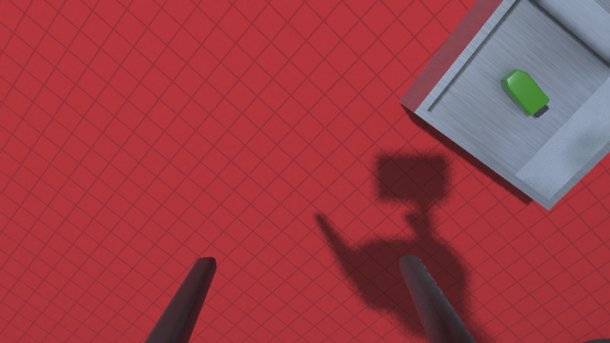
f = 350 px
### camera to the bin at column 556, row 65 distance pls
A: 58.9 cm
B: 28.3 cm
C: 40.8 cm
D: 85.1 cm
B

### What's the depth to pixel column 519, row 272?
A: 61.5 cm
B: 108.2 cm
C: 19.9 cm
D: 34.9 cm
D

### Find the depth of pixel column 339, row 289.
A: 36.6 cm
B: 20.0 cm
A

